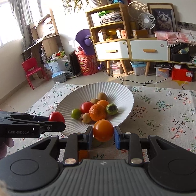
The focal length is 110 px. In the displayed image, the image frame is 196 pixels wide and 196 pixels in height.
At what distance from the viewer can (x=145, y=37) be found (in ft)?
2.875

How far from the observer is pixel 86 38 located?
1.176 metres

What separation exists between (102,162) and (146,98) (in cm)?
28.7

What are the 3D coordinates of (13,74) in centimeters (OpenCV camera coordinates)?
(-180.4, -52.1, 185.9)

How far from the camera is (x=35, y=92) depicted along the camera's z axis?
5.062ft

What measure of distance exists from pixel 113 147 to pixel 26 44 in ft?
8.641

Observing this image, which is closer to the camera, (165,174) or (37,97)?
(165,174)

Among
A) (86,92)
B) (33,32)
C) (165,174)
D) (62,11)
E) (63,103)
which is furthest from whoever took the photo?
(33,32)

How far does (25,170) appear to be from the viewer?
3.9 centimetres

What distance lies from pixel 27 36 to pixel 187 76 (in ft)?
9.305

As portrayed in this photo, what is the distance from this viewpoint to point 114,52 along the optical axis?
3.542 ft

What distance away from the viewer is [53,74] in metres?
1.558

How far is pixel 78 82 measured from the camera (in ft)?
4.482

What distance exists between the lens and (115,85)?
1.082ft

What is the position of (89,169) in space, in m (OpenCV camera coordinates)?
(-0.005, 0.035, 0.047)

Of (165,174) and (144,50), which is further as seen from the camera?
(144,50)

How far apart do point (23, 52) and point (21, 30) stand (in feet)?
1.707
